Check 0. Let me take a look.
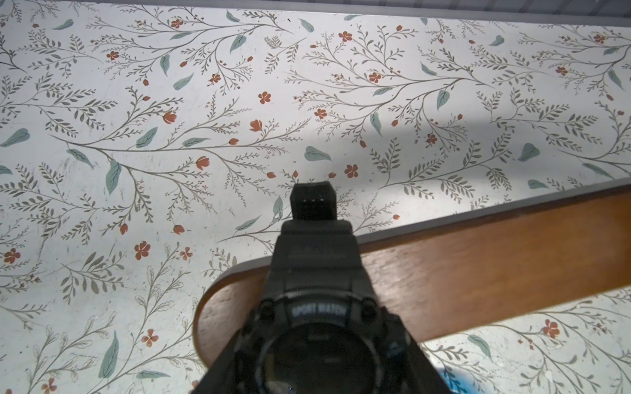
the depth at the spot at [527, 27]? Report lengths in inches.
14.5 inches
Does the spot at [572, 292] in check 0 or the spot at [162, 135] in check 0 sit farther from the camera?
The spot at [162, 135] in check 0
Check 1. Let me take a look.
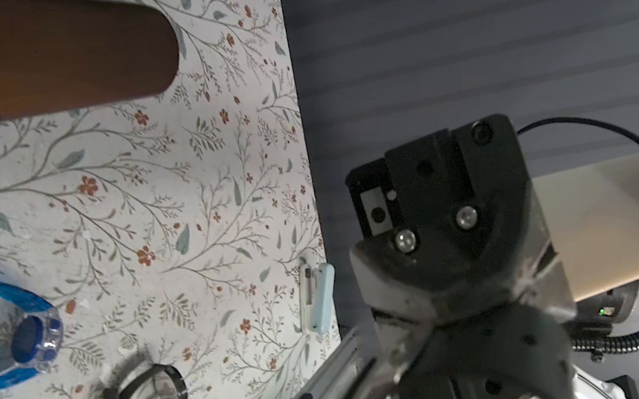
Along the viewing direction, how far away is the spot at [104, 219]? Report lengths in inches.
15.7 inches
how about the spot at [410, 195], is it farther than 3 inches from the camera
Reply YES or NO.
YES
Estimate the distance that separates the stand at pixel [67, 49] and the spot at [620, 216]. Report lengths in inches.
9.4 inches
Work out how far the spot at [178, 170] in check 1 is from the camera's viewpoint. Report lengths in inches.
19.0 inches
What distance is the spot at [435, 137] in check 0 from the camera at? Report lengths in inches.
12.0 inches
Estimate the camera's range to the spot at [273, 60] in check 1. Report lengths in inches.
27.4 inches
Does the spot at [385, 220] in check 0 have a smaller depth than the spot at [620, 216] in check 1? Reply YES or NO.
NO
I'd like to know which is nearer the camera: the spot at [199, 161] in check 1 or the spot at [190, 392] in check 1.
The spot at [190, 392] in check 1
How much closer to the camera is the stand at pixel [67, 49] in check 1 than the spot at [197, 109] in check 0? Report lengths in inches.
3.7 inches
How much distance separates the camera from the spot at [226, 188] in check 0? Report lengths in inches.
11.0 inches
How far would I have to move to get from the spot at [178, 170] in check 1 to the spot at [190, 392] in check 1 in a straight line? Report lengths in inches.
8.6 inches
